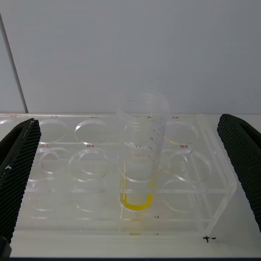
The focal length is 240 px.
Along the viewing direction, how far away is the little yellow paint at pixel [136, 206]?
0.185 metres
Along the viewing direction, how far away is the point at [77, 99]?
0.318 metres
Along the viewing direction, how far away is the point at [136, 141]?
0.144 metres
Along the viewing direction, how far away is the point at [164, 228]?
0.207 metres
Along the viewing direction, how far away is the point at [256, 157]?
0.096 metres
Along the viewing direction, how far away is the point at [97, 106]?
0.327 metres
